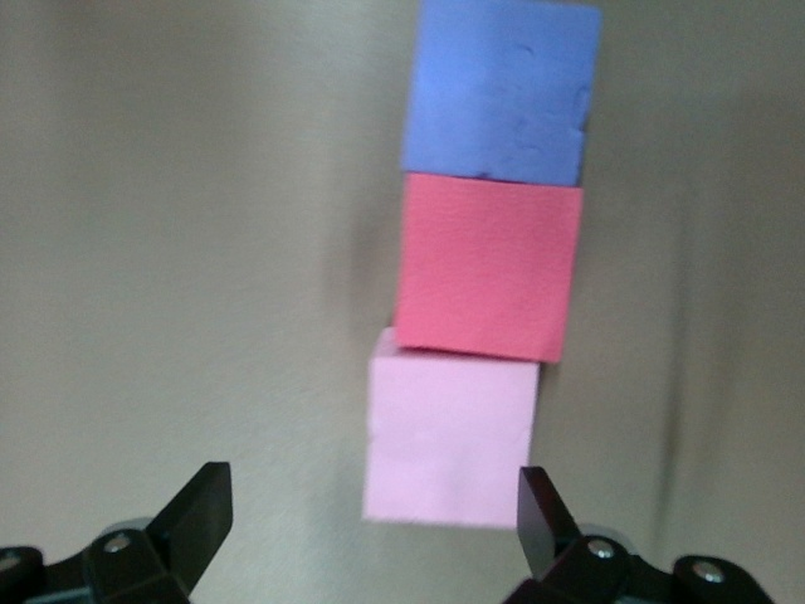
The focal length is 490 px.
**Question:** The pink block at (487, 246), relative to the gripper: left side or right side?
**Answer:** Right

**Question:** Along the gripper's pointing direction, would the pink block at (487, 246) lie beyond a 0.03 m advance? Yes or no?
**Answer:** No

